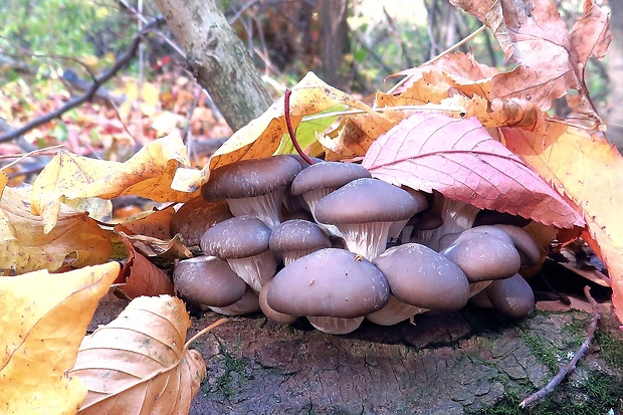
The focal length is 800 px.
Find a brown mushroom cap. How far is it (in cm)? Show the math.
Location: (329, 285)
Edge pixels: (268, 289), (387, 283)
Size in the image = √((387 - 268)² + (289 - 283)²) = 119 px
Real size ≈ 4.5 cm
Depth = focal length × real size / size in the image = 800 × 4.5 / 119 = 30.3 cm
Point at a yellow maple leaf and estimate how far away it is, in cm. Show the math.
Location: (274, 121)
Edge pixels: (204, 169), (341, 90)
Size in the image = √((341 - 204)² + (169 - 90)²) = 158 px
Real size ≈ 6.9 cm
Depth = focal length × real size / size in the image = 800 × 6.9 / 158 = 34.9 cm
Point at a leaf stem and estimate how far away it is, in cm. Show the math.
Location: (390, 108)
Edge pixels: (303, 118), (466, 110)
Size in the image = √((466 - 303)² + (118 - 110)²) = 163 px
Real size ≈ 7.3 cm
Depth = focal length × real size / size in the image = 800 × 7.3 / 163 = 35.8 cm
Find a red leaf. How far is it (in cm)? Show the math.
Location: (465, 169)
Edge pixels: (379, 137), (582, 219)
Size in the image = √((582 - 379)² + (219 - 137)²) = 219 px
Real size ≈ 9.2 cm
Depth = focal length × real size / size in the image = 800 × 9.2 / 219 = 33.6 cm
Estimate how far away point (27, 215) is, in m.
0.360
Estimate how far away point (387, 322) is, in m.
0.334
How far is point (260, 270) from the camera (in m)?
0.349
